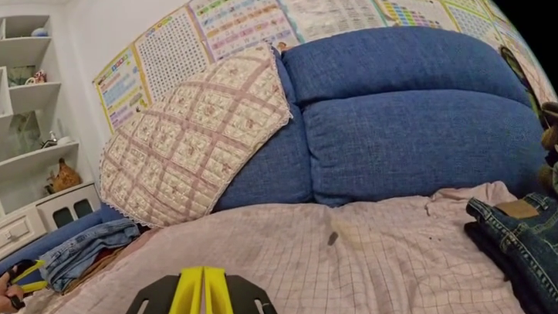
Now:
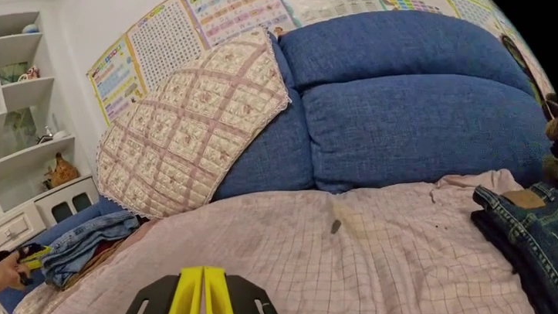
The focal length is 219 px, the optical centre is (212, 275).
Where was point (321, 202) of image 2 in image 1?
[319, 215]
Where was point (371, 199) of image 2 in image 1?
[367, 212]
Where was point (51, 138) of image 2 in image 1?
[55, 143]
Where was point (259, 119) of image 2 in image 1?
[261, 133]
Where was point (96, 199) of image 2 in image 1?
[97, 206]
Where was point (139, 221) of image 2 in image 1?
[140, 230]
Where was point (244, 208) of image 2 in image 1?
[244, 219]
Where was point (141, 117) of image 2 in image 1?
[146, 127]
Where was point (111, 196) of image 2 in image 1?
[113, 203]
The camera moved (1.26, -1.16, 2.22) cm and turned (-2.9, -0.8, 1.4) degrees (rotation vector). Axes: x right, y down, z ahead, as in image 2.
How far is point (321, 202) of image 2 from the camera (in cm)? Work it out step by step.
Match in image 1: (319, 215)
Lens distortion: too large to triangulate
Depth by eye ≈ 92.8 cm
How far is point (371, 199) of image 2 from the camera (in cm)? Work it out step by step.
Match in image 1: (367, 212)
Lens distortion: too large to triangulate
Depth by eye ≈ 76.8 cm
